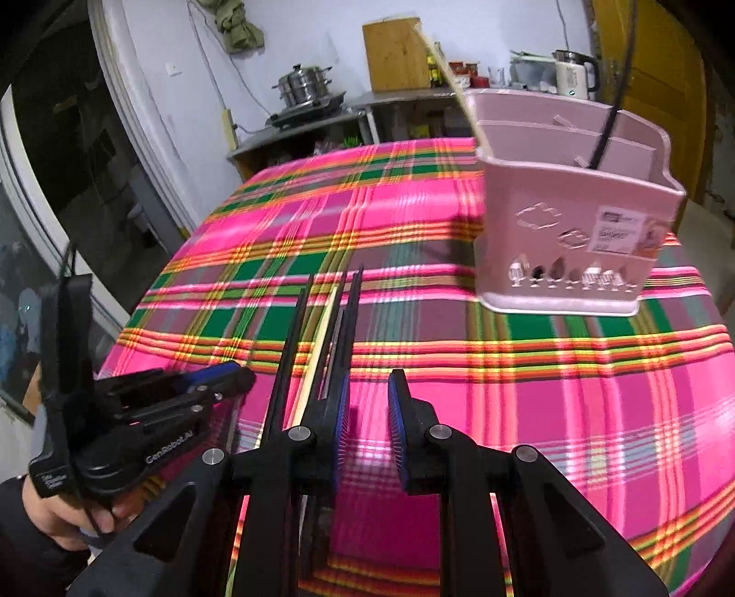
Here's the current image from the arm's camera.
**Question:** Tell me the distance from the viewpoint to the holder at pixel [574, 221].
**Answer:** 12 cm

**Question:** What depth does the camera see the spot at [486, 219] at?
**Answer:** 16 cm

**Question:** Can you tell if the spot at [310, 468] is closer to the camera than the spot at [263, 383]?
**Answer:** yep

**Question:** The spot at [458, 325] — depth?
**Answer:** 19 cm

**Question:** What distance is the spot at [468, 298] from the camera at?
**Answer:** 20 cm

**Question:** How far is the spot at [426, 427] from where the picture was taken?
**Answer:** 9 cm

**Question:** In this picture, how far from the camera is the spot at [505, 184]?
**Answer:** 12 cm

